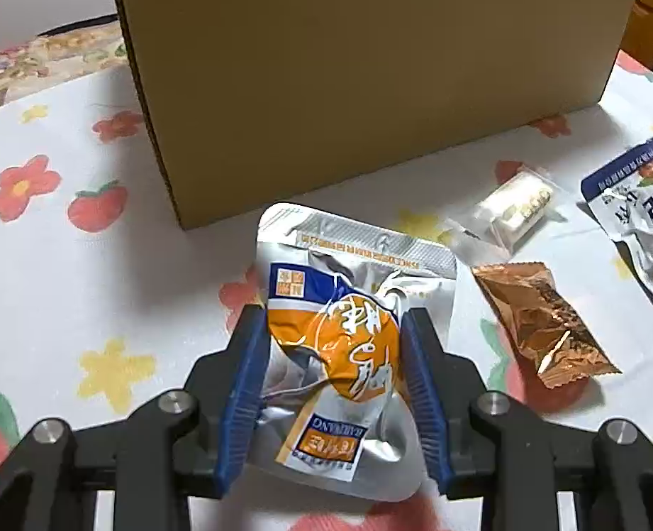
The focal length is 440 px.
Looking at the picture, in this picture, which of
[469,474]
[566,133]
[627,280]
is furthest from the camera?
[566,133]

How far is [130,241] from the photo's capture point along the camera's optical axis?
18.5 cm

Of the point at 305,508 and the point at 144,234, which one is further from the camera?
the point at 144,234

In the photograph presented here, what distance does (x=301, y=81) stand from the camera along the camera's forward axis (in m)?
0.152

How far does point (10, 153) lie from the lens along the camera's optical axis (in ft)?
0.742

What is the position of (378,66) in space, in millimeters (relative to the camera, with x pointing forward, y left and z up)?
(161, -21, 79)

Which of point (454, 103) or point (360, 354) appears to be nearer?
point (360, 354)

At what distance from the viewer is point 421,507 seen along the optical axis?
12.0 cm

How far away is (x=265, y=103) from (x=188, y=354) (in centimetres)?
9.7

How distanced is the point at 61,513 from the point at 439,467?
67 millimetres

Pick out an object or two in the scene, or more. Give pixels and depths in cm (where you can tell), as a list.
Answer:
- copper-foil snack [545, 323]: 14.5 cm
- cardboard box [378, 50]: 15.5 cm
- silver-and-orange pouch [343, 348]: 11.6 cm
- small clear-wrapped white snack [517, 202]

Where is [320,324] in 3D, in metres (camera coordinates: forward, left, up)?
(0.118, 0.002, -0.016)

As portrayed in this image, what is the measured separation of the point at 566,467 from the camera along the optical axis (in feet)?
0.216

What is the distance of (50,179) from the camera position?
210 mm

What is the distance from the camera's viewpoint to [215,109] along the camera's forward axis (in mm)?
147

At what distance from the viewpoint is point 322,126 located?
6.88 inches

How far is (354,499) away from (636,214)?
0.183 metres

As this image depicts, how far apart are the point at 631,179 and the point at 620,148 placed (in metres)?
0.073
